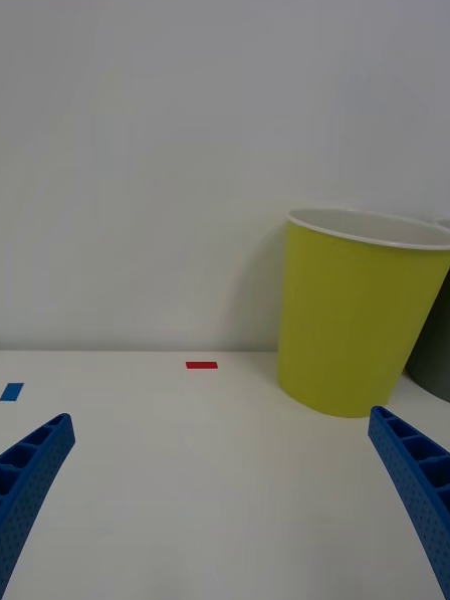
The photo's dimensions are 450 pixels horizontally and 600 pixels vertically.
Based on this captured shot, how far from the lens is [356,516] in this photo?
357mm

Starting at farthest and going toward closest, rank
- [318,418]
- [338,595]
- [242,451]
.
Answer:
[318,418] → [242,451] → [338,595]

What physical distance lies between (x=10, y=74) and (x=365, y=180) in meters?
0.46

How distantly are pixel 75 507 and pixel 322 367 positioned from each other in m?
0.30

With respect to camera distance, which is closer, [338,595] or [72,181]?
[338,595]

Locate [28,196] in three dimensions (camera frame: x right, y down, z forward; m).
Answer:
(-0.249, -0.131, 0.500)

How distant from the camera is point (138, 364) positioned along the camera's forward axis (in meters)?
0.56

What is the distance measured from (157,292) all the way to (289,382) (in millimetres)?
225

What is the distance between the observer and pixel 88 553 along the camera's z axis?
299mm

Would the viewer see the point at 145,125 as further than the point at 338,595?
Yes

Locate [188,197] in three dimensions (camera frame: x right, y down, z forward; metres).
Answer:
(-0.049, -0.136, 0.528)

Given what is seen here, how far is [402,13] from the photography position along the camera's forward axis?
487 mm

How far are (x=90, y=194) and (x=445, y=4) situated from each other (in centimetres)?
49.8

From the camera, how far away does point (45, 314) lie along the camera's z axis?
0.56 metres

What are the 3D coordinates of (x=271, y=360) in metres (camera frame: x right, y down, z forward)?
(0.072, 0.093, 0.609)

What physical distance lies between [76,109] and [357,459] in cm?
51.7

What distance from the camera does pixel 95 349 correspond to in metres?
0.59

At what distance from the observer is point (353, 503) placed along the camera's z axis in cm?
37.1

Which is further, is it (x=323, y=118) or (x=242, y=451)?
(x=323, y=118)

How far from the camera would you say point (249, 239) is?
0.56 m

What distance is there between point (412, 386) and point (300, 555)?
348 millimetres

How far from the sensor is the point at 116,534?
0.32 meters

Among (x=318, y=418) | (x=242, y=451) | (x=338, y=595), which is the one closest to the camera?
(x=338, y=595)
